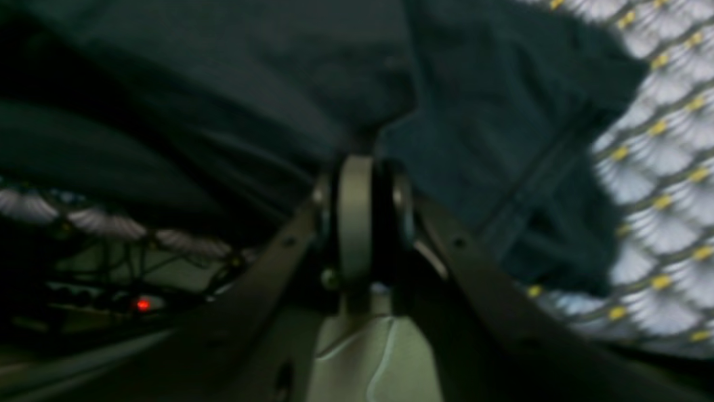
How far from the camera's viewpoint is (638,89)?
18.4cm

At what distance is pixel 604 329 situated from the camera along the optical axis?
162mm

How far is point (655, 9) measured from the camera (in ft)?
0.65

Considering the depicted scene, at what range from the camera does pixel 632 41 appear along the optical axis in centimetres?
19.3

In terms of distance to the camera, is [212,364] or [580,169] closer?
[212,364]

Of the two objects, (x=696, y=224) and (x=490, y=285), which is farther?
(x=696, y=224)

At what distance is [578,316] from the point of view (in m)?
0.16

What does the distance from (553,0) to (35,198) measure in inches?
10.40

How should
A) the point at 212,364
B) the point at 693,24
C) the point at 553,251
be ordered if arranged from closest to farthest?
the point at 212,364
the point at 553,251
the point at 693,24

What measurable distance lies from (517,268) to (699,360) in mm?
112

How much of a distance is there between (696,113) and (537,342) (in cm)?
21.0

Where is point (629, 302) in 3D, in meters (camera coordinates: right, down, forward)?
(0.126, 0.046, 0.162)

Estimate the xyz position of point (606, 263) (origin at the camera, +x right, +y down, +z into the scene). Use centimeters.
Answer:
(11.0, 2.7, 15.6)

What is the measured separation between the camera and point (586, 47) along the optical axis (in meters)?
0.19

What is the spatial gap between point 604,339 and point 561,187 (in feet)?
0.25

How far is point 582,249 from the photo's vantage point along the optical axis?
5.81 inches

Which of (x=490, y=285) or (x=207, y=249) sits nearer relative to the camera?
(x=490, y=285)

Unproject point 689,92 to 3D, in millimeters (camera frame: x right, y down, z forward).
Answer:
(175, -57, 187)

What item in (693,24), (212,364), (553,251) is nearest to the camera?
(212,364)

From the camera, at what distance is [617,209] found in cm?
17.1

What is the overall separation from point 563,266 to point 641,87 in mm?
114

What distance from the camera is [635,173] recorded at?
0.18m

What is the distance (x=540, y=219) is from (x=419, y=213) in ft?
0.28
